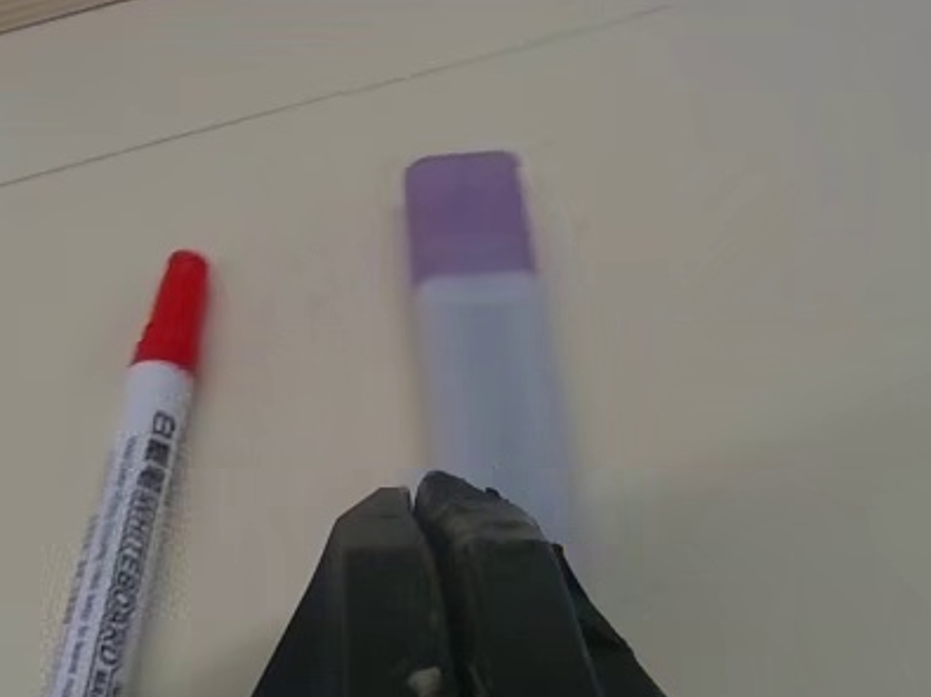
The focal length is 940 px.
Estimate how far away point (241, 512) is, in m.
0.199
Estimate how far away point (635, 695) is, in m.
0.067
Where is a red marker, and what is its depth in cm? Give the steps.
Location: (100, 629)
Edge pixels: (75, 566), (156, 584)
Apparent size = sqrt((156 - 75)^2 + (584 - 566)^2) = 83 px
Physical size: about 1.6 cm
Depth = focal length * physical size / apparent size = 940 * 1.6 / 83 = 18.1 cm
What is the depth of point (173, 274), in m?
0.213
